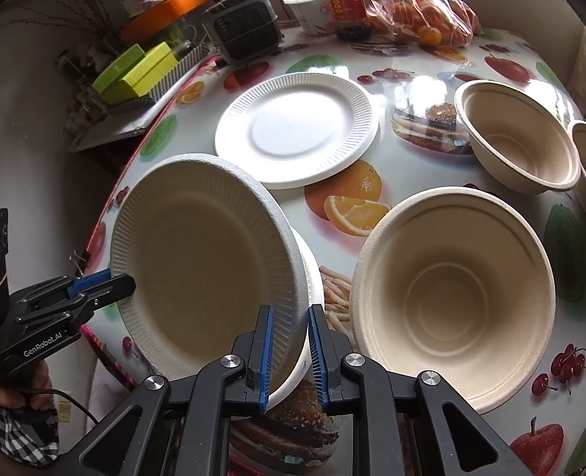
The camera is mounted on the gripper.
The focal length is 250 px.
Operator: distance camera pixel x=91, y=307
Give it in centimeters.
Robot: 13.1 cm
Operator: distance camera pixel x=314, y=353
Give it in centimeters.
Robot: 8.9 cm
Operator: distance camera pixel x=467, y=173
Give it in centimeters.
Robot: 17.4 cm
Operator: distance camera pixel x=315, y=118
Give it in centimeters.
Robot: 24.3 cm
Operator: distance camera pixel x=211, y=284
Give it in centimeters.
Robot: 15.1 cm
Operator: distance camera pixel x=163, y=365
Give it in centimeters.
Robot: 15.4 cm
